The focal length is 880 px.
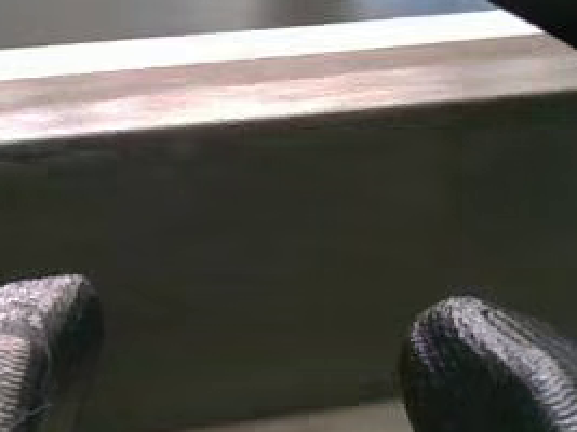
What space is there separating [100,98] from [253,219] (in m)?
0.040

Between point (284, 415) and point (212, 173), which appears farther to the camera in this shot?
point (284, 415)

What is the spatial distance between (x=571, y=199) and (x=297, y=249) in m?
0.060

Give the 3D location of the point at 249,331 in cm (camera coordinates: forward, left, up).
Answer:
(19.0, 0.9, -2.5)

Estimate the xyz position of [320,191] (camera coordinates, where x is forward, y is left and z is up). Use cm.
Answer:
(17.6, -0.6, 0.5)

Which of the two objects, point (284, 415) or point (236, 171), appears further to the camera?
point (284, 415)

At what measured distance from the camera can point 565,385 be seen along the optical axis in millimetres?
76

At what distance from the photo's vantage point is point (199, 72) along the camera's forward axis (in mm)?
192

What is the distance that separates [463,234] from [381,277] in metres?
0.019

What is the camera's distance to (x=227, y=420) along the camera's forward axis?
204mm

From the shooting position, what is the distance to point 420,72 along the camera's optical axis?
193 mm

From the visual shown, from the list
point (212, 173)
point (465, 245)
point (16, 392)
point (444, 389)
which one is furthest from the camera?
point (465, 245)

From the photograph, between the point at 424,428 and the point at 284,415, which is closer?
the point at 424,428

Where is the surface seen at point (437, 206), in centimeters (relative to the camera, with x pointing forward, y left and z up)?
(18.5, -3.0, 0.2)

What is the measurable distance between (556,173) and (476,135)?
0.072ft

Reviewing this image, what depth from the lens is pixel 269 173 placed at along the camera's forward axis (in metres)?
0.171

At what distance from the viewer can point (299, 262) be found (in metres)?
0.183

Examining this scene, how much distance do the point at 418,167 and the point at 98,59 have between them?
0.077 m

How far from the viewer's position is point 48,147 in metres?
0.158

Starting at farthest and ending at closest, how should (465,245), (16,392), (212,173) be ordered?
1. (465,245)
2. (212,173)
3. (16,392)

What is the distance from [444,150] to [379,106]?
0.016m

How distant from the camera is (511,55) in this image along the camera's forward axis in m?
0.203

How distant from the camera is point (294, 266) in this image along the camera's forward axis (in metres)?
0.184
